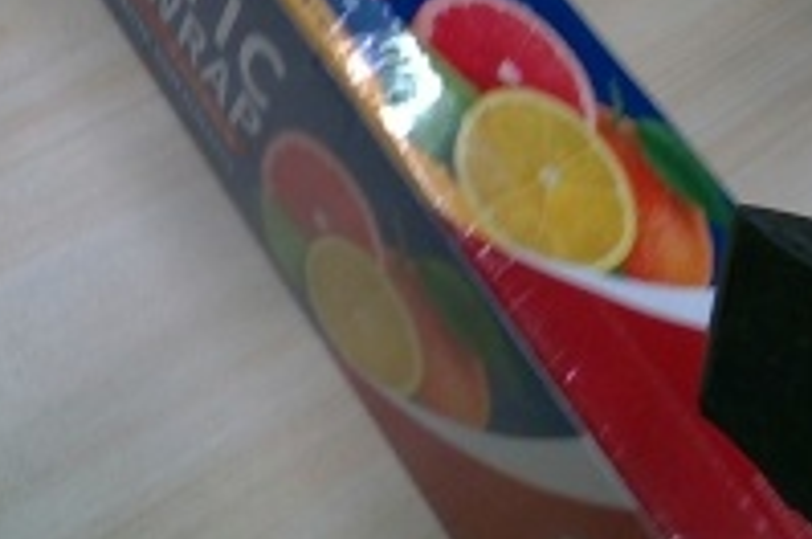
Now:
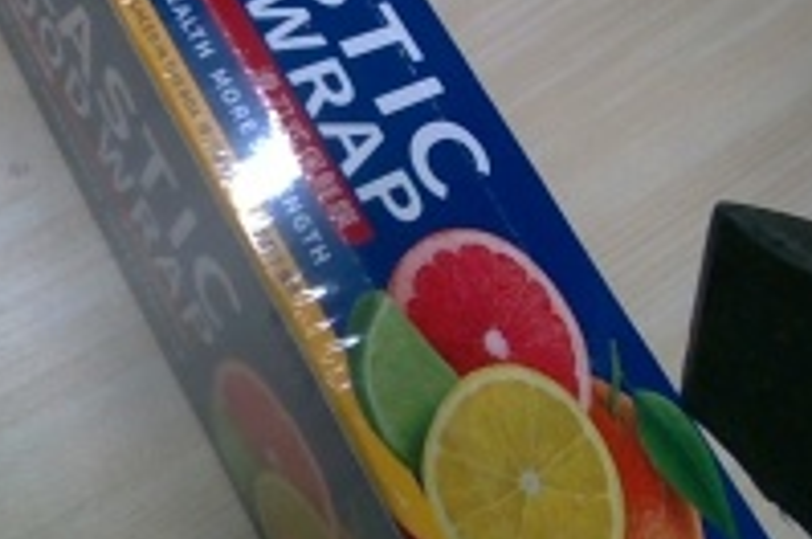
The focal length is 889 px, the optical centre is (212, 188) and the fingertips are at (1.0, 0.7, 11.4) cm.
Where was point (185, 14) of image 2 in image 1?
out of view
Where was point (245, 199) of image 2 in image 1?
out of view
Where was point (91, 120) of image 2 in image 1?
out of view
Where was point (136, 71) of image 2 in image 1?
out of view
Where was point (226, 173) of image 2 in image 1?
out of view
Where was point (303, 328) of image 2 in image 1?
[341, 60]
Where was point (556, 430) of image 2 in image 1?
[569, 140]
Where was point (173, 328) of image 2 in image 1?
[221, 138]
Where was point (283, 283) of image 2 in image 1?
[321, 25]
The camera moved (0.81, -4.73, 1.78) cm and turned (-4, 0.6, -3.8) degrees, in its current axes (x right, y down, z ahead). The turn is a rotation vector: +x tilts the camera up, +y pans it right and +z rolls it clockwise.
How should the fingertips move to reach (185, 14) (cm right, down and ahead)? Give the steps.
Same point in image 1: out of view, so can't triangulate
Estimated depth ~ 12.9 cm
Right of the camera = (x - centre x) * depth / focal length = (185 - 212) * 12.9 / 889 = -0.4 cm
Down from the camera = (y - centre y) * depth / focal length = (14 - 188) * 12.9 / 889 = -2.5 cm
Offset = (right, down, depth) - fingertips = (-0.4, -2.5, 12.9) - (1.0, 0.7, 11.4) = (-1.4, -3.2, 1.5) cm
Between the fingers? no
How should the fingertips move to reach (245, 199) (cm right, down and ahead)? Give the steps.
Same point in image 1: out of view, so can't triangulate
Estimated depth ~ 12.3 cm
Right of the camera = (x - centre x) * depth / focal length = (245 - 212) * 12.3 / 889 = 0.5 cm
Down from the camera = (y - centre y) * depth / focal length = (199 - 188) * 12.3 / 889 = 0.2 cm
Offset = (right, down, depth) - fingertips = (0.5, 0.2, 12.3) - (1.0, 0.7, 11.4) = (-0.5, -0.5, 0.9) cm
Between the fingers? maybe
